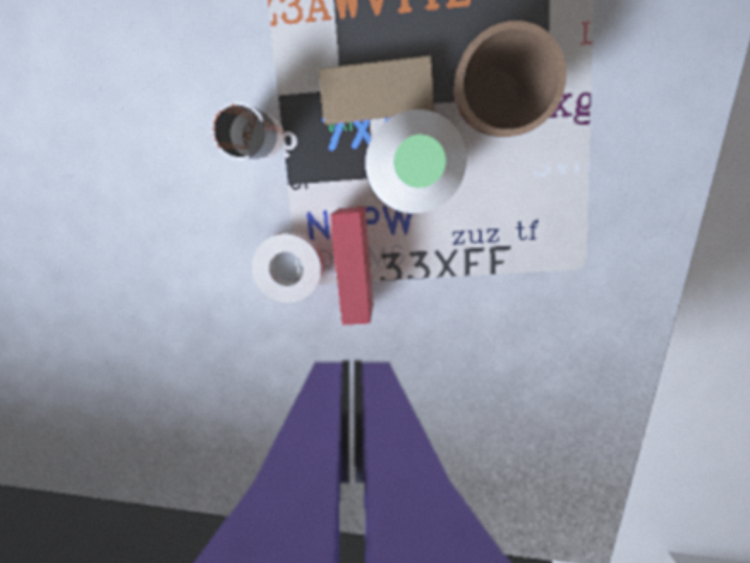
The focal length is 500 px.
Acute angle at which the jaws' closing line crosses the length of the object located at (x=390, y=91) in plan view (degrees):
6°
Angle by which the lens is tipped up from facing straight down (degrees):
13°
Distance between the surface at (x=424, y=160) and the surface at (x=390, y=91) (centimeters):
14.3 cm
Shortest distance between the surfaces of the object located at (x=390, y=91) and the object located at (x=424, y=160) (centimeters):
0.6 cm
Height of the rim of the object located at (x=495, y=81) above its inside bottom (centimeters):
7.8 cm
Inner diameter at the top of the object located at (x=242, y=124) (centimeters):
3.8 cm
